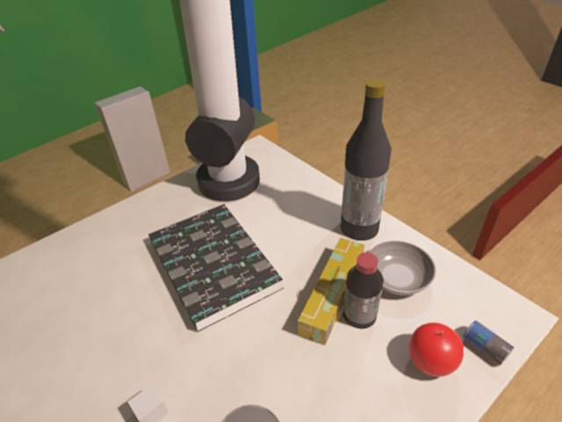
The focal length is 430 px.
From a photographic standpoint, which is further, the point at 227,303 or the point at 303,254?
the point at 303,254

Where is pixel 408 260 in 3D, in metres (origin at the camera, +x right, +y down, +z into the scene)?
(0.229, 0.089, 0.762)

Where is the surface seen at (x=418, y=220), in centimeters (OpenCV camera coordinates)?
(62.2, 4.2, 192.6)

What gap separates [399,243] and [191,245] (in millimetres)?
380

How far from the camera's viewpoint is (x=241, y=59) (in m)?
2.306

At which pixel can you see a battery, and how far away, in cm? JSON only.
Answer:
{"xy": [488, 342], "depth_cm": 61.2}

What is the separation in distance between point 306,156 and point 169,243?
1626 millimetres

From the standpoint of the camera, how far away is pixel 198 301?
0.694m

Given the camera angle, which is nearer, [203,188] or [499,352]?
[499,352]

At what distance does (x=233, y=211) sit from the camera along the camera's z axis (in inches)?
35.14

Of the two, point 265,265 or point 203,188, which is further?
point 203,188

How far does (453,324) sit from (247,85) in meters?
1.985

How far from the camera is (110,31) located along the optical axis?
2.526m

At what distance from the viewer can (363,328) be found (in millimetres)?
669

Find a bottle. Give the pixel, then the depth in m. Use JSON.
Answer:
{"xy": [363, 292], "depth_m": 0.610}

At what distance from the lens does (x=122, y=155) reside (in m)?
2.035

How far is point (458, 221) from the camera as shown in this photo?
75.21 inches

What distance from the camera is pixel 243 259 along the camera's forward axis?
2.483 feet

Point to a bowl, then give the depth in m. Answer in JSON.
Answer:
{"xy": [404, 267], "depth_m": 0.755}

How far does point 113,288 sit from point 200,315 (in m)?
0.188
